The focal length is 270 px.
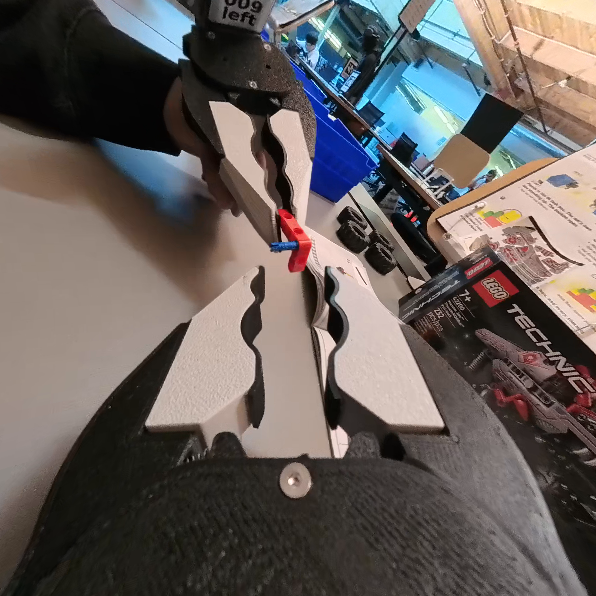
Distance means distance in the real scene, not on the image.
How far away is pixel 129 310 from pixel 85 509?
125 mm

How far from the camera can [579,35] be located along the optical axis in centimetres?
387.3

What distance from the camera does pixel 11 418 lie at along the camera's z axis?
10.2 cm

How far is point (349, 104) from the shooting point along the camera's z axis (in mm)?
3068

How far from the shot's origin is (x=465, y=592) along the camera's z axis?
39 mm

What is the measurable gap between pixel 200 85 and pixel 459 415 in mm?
217

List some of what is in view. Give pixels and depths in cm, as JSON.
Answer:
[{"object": "blue pin", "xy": [283, 245], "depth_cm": 14.9}]

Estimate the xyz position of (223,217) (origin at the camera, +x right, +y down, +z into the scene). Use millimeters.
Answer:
(-76, -83, 272)

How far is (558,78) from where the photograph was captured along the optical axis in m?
4.649

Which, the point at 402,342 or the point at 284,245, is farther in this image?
the point at 284,245

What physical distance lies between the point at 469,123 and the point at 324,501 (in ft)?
7.632

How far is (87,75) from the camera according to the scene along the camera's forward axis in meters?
0.183

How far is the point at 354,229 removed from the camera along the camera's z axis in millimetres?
428

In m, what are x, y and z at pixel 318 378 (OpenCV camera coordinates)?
(0.016, 0.064, 0.217)

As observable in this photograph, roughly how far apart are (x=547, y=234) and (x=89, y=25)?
56.0cm

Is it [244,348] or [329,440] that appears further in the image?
[329,440]

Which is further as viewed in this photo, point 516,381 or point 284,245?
point 516,381

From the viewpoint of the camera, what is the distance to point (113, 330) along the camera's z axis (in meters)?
0.143
